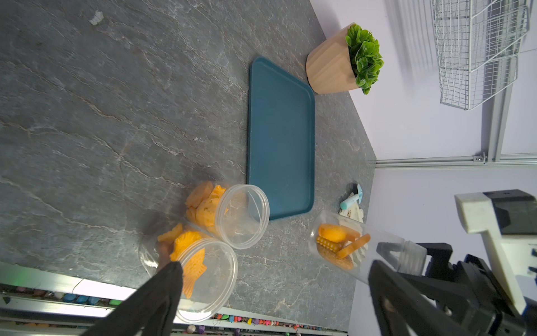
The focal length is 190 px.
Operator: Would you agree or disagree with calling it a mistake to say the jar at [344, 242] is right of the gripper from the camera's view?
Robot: disagree
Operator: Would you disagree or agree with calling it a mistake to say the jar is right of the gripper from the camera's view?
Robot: disagree
